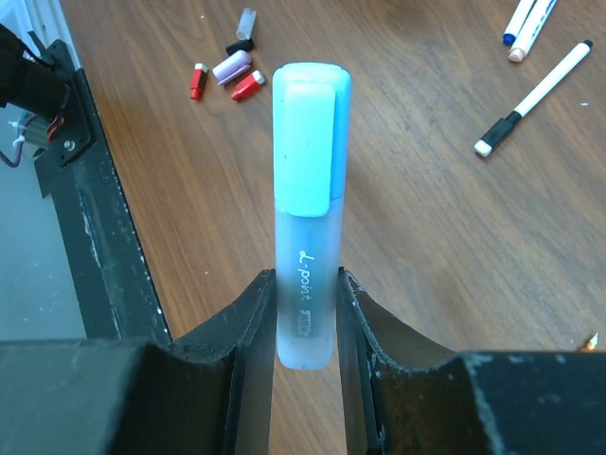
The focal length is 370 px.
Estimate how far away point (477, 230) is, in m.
0.295
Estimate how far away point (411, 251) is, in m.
0.313
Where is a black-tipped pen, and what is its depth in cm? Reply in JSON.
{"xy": [535, 100], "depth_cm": 28.5}
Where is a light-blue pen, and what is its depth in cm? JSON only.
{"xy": [308, 246], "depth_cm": 12.7}
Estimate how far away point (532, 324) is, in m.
0.271
